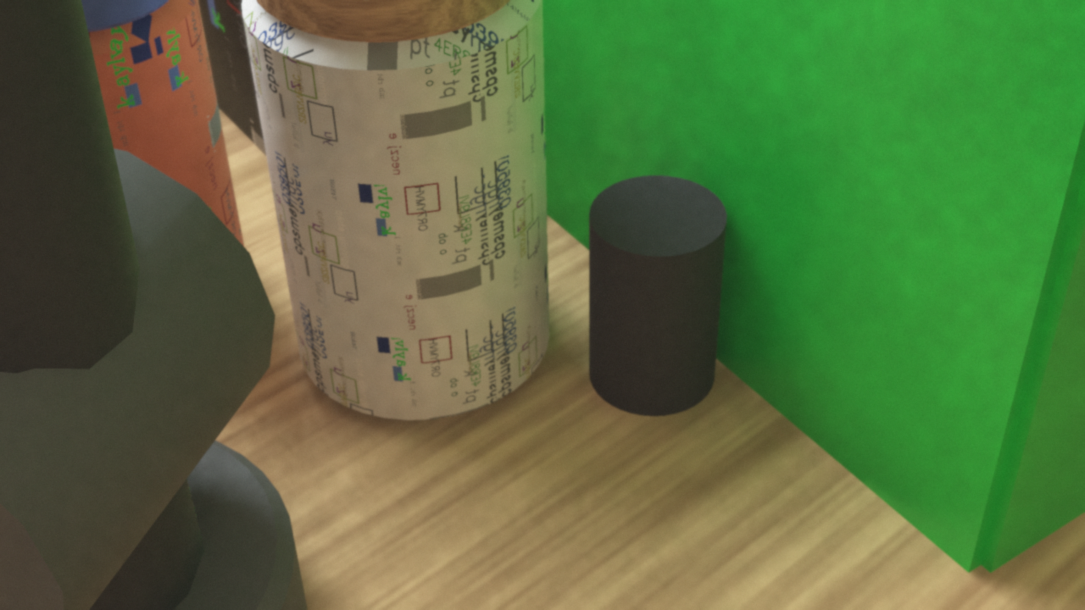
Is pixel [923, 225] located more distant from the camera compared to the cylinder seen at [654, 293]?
No.

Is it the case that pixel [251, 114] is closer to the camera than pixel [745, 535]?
No.

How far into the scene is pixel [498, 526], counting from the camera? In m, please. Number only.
0.423

